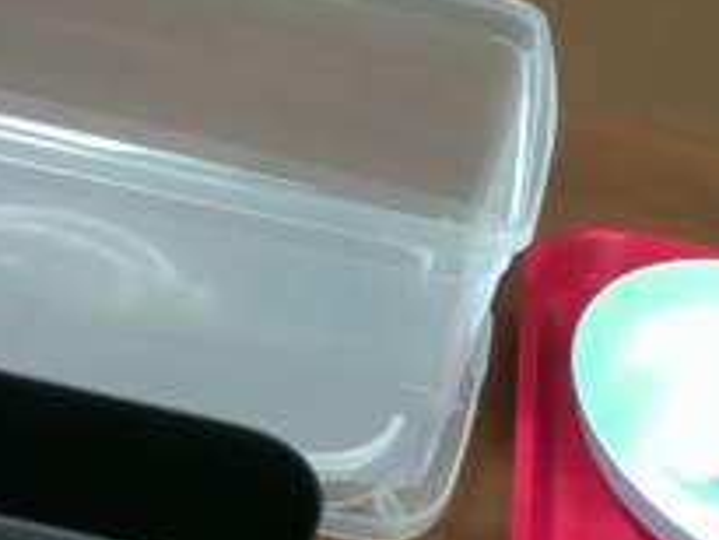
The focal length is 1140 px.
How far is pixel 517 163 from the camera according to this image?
13.30 inches

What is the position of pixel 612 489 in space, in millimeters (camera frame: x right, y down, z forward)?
(81, 71, 360)

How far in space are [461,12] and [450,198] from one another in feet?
0.266

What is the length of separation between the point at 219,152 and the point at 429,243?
21.6cm

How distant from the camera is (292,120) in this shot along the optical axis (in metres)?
0.465

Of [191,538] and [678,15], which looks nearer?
[191,538]

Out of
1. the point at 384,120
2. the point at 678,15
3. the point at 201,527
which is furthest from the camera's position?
the point at 678,15

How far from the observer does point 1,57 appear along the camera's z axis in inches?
18.53

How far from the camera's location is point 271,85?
0.457m

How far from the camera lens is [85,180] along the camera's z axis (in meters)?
0.282

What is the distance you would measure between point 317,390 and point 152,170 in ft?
0.397

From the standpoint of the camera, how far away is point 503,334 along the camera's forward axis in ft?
1.379

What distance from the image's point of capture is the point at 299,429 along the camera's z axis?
0.362 meters

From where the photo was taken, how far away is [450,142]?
45.6 centimetres

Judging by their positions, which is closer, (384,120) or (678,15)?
(384,120)

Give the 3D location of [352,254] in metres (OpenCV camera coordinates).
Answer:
(-0.001, -0.004, 0.286)

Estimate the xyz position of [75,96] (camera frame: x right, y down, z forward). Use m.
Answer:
(-0.107, -0.068, 0.474)

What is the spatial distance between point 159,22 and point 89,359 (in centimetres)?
14.3

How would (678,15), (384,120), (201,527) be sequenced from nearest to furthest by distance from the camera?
(201,527)
(384,120)
(678,15)

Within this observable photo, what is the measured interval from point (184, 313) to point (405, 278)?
0.433 feet

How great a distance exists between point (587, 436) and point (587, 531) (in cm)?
3.0

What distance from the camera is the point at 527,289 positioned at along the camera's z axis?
435 mm
